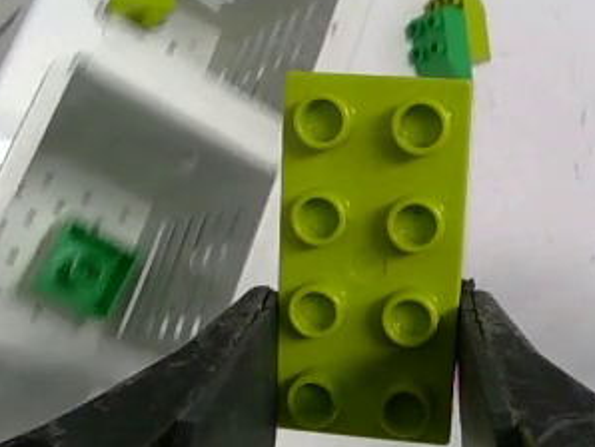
**How distant is the small green brick near (x=438, y=32) from the yellow-green lego near (x=376, y=142)? Measure in mm.**
It comes to 361 mm.

**What is the distance between the camera and the small green brick near (x=438, y=32)? Measure in mm.**
The depth is 482 mm.

**will need to grip the yellow-green lego near (x=376, y=142), how wide is it
Measure in mm.**
33 mm

**What is the depth value of the yellow-green lego near (x=376, y=142)? Measure in mm.**
Somewhere near 136 mm.

**Check the length of the yellow-green lego near (x=376, y=142). Measure in mm.**
I'd guess 64 mm.

